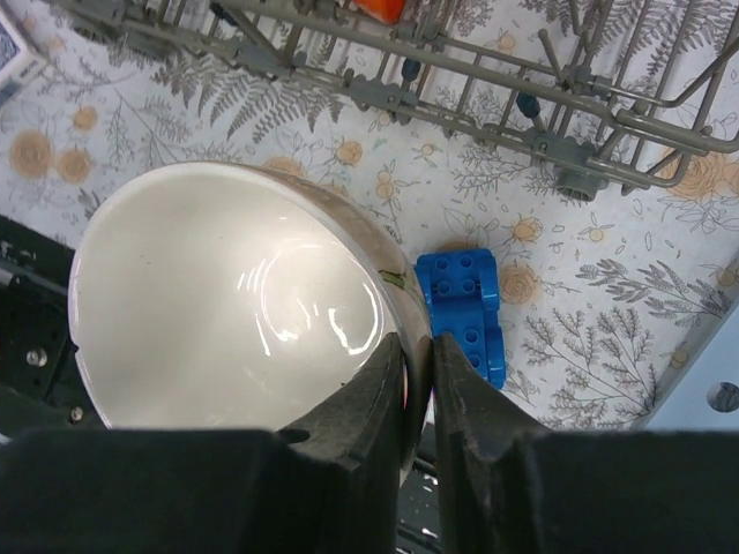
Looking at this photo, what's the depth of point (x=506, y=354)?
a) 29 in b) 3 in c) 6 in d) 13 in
d) 13 in

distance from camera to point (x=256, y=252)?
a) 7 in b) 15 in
a) 7 in

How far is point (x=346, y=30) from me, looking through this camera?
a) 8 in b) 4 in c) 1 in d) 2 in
a) 8 in

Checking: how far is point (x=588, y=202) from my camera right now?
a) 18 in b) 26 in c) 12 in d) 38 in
c) 12 in

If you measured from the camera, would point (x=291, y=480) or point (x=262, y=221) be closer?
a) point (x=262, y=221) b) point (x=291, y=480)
b) point (x=291, y=480)

